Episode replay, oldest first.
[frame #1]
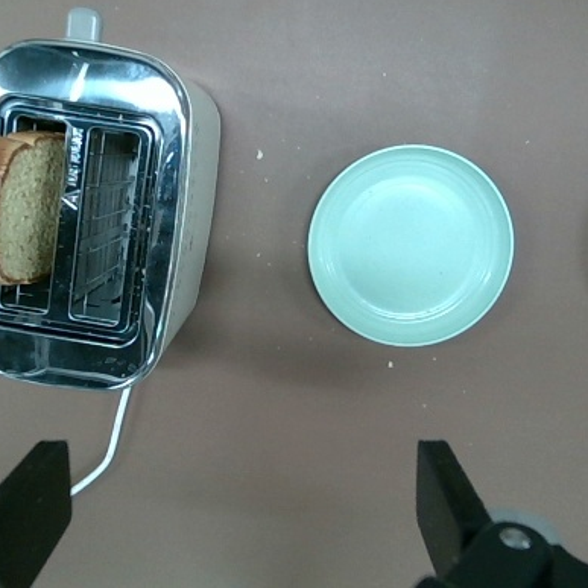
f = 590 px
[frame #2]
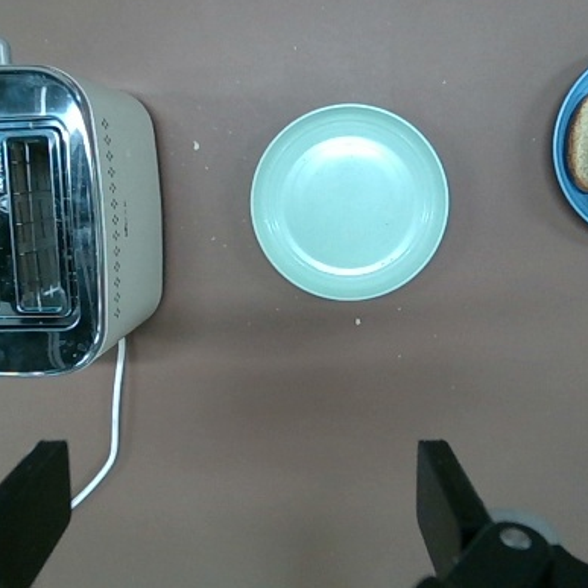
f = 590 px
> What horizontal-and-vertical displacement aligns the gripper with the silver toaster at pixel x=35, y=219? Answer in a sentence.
Move 195 millimetres to the left and 43 millimetres up to align with the silver toaster at pixel x=35, y=219.
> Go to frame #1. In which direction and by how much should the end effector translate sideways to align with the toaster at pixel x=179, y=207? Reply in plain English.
Roughly 63 millimetres to the left for the toaster at pixel x=179, y=207.
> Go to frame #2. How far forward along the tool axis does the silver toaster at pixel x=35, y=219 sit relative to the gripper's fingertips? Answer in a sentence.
I'd say 325 millimetres.
